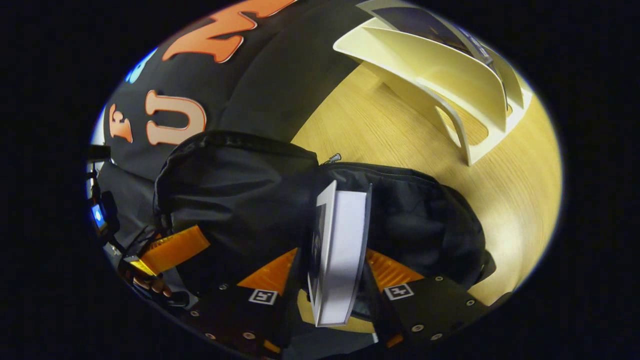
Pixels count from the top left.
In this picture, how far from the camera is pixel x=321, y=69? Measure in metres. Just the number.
0.386
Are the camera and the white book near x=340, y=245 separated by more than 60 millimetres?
yes
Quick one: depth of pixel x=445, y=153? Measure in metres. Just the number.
0.175
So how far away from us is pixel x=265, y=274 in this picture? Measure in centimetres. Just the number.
8.7
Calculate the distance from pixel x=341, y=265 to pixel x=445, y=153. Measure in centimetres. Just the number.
21.5
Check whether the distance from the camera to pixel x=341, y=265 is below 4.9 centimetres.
no
